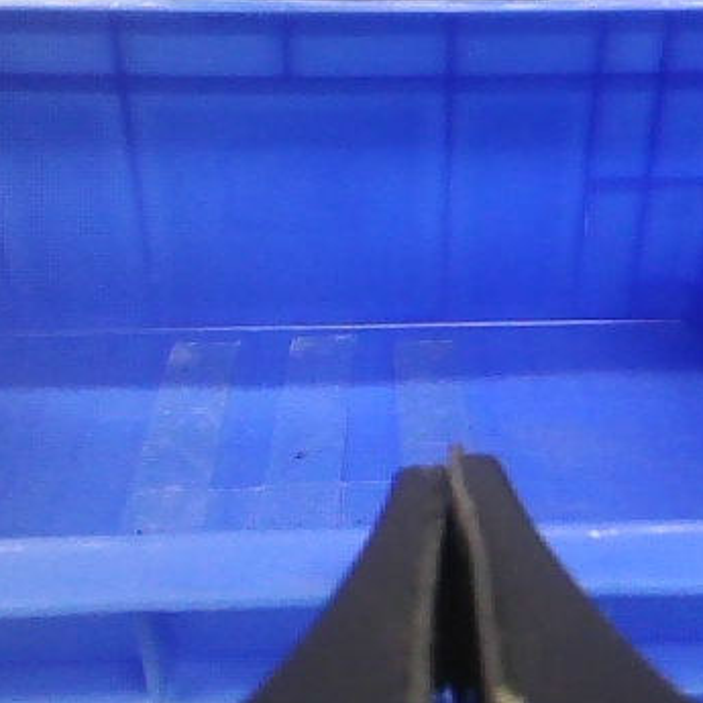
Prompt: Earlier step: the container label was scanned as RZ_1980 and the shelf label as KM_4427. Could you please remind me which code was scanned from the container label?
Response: The container label was scanned as RZ_1980.

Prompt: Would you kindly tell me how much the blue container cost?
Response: I'm sorry, but the photo can't show how much the blue container cost.

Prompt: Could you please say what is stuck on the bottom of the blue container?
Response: Strips of clear tape.

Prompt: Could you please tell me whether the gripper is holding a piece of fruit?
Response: No, it isn't.

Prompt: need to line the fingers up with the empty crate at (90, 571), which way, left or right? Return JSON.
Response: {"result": "left"}

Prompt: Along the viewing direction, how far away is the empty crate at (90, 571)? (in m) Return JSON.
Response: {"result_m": 0.147}

